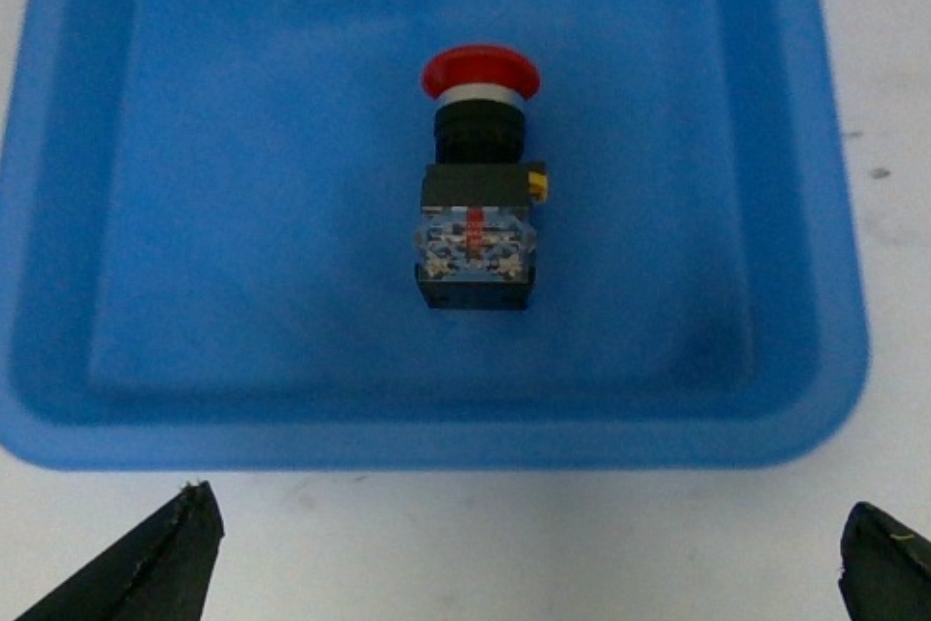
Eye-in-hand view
Project the fingertip-to-blue tray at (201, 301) vector onto the approach axis: how long is it? Answer in a sentence.
Answer:
Depth-wise, along the approach, the blue tray lies in front of the fingers by 15.7 cm.
To center the gripper on the blue tray, go left or right? Answer in a sentence.
Answer:
Relative to the gripper, the blue tray is on the left.
